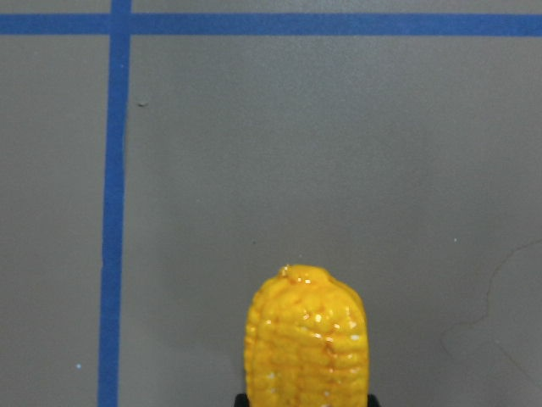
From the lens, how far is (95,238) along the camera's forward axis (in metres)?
0.200

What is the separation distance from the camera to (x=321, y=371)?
0.140 metres

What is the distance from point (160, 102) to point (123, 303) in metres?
0.104

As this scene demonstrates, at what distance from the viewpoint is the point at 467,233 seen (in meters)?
0.186

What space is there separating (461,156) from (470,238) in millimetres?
39

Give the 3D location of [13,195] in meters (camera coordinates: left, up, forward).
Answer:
(0.134, 0.003, 0.203)

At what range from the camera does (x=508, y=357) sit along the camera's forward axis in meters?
0.186

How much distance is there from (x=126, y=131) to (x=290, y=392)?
0.468ft

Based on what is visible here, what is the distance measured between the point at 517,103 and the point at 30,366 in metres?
0.278

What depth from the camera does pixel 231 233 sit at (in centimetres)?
19.5

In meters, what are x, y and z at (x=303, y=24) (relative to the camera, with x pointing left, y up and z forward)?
(-0.016, 0.086, 0.189)

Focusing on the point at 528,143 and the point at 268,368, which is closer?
the point at 268,368

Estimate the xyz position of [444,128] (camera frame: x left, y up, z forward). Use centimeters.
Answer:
(-8.3, 3.5, 18.6)

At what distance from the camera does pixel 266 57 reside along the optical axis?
7.54 inches

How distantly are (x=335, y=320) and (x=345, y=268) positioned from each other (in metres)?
0.050

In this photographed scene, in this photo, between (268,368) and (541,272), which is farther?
(541,272)

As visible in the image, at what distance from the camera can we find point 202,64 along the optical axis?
0.194 metres

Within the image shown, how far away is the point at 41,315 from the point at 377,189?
184 mm

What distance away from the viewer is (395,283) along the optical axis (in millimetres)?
189

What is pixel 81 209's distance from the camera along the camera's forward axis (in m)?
0.200
